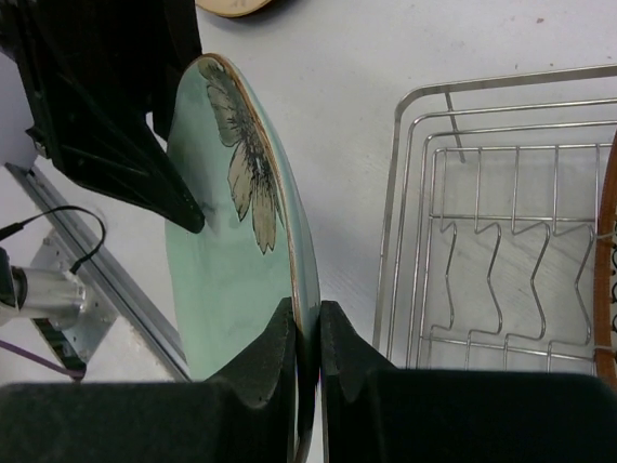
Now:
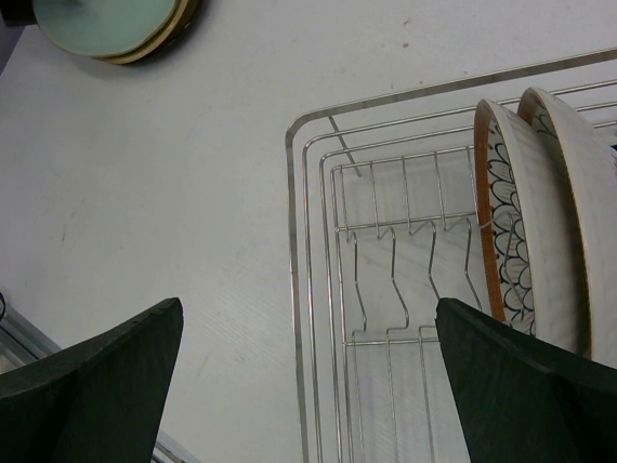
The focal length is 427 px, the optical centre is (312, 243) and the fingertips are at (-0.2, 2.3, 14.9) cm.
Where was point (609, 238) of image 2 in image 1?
out of view
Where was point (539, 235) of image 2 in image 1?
out of view
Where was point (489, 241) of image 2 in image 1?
[606, 255]
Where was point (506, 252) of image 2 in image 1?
out of view
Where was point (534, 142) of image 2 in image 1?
out of view
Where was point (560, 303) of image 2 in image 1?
out of view
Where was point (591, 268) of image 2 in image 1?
out of view
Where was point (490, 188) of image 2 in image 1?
out of view
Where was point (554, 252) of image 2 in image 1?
out of view
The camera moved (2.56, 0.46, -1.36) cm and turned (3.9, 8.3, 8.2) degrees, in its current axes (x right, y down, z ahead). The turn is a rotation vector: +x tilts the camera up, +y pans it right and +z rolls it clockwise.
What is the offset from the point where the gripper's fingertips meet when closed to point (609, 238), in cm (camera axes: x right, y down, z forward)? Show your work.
In image 1: out of view, so can't triangulate
Estimated depth ~ 18.5 cm
Right of the camera ~ 13.1 cm
Down from the camera ~ -0.2 cm
From the fingertips = (right, down, depth) - fingertips = (13.1, -0.2, 18.5) - (-0.2, 2.3, 14.9) = (13.3, -2.5, 3.6) cm
Between the fingers? no
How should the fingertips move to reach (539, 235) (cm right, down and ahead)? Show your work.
In image 1: out of view, so can't triangulate
Estimated depth ~ 18.6 cm
Right of the camera = (x - centre x) * depth / focal length = (539 - 312) * 18.6 / 427 = 9.9 cm
Down from the camera = (y - centre y) * depth / focal length = (235 - 243) * 18.6 / 427 = -0.3 cm
From the fingertips = (right, down, depth) - fingertips = (9.9, -0.3, 18.6) - (-0.2, 2.3, 14.9) = (10.1, -2.6, 3.7) cm
Between the fingers? no
